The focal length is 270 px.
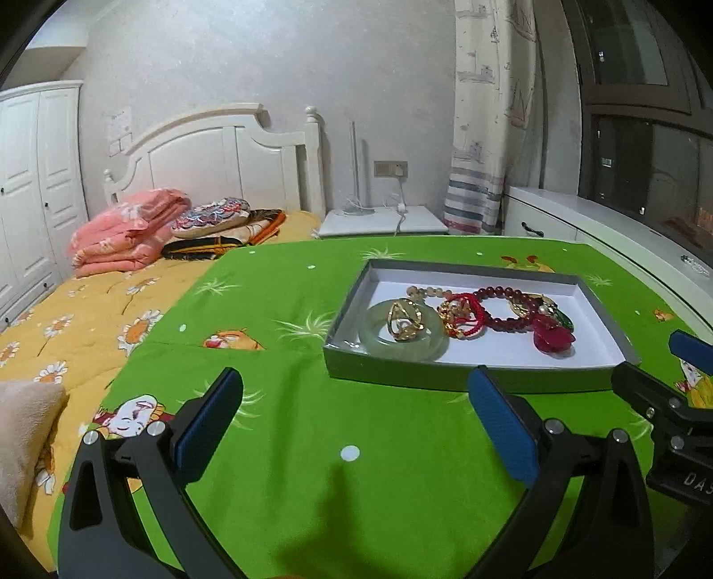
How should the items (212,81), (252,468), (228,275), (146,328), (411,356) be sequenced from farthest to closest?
(212,81) → (146,328) → (228,275) → (411,356) → (252,468)

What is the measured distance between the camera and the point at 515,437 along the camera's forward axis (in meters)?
0.065

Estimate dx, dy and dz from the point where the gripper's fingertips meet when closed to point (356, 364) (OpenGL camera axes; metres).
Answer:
(0.001, -0.019, -0.073)

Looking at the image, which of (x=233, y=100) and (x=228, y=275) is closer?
(x=228, y=275)

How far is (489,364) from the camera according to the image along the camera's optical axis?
0.712 feet

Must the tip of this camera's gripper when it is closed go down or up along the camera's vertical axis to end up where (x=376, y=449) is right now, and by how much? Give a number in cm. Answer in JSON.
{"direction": "down", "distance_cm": 6.9}

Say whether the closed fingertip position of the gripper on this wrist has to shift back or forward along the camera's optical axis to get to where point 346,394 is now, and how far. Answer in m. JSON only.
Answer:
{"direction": "forward", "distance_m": 0.073}

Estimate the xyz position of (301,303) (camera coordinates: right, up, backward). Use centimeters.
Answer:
(-6.5, -1.2, -32.4)

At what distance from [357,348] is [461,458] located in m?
0.129

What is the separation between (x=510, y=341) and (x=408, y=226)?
2.981 feet

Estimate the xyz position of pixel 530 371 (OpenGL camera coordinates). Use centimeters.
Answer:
(12.8, -5.8, -16.8)

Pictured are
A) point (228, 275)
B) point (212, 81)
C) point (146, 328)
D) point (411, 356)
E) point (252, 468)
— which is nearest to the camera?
point (252, 468)

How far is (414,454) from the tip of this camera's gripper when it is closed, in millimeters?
85

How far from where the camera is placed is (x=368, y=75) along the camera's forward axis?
3.499 ft

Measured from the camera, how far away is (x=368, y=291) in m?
0.320

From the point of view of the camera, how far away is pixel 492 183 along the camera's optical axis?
85.2 centimetres

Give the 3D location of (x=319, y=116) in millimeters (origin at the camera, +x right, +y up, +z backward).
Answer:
(-183, 894, -1182)

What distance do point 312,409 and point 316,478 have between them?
5.8 centimetres

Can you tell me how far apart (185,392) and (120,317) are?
70.4 cm

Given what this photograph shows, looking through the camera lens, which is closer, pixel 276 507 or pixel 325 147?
pixel 276 507

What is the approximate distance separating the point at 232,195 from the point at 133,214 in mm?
573

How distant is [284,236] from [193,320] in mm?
873

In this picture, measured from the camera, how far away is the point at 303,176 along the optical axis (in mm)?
1327

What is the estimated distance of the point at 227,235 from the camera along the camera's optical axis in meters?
0.970

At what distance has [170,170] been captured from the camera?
1.239 meters

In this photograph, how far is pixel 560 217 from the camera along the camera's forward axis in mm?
583

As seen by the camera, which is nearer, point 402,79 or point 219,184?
point 402,79
